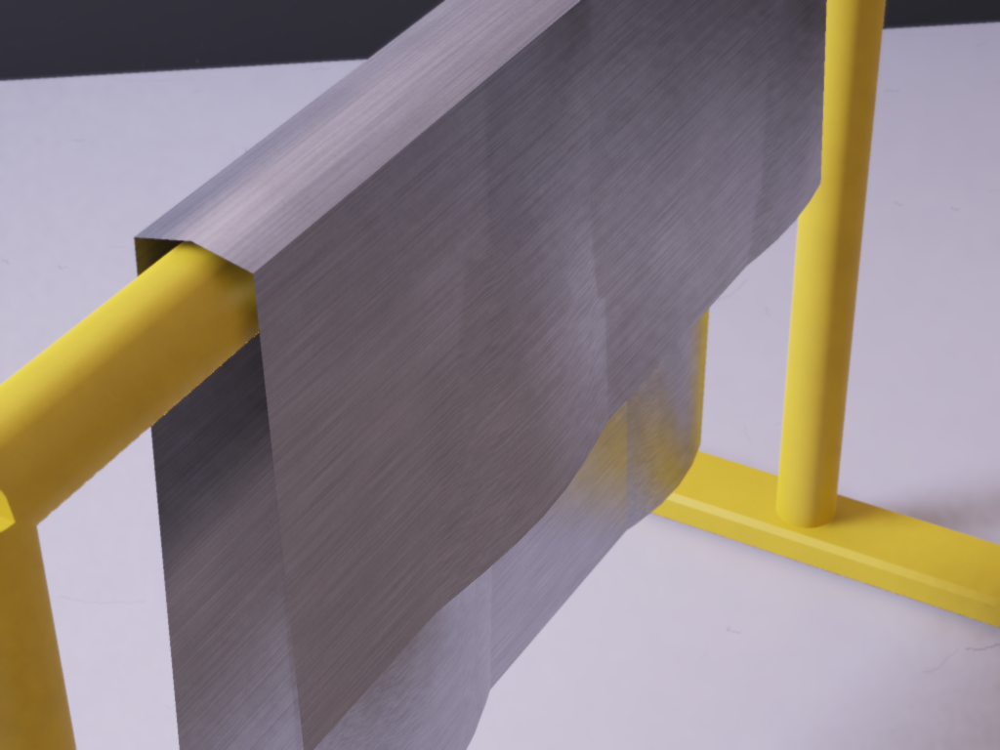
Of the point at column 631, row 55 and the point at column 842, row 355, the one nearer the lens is the point at column 631, row 55.
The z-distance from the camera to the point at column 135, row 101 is 1.005 metres.
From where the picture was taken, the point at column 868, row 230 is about 0.901 metres away.
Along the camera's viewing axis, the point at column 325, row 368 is 0.377 metres out.
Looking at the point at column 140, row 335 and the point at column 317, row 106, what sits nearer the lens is the point at column 140, row 335.
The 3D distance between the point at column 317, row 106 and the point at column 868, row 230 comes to 0.541 metres.
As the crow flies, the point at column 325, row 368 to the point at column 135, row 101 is 0.656 metres.
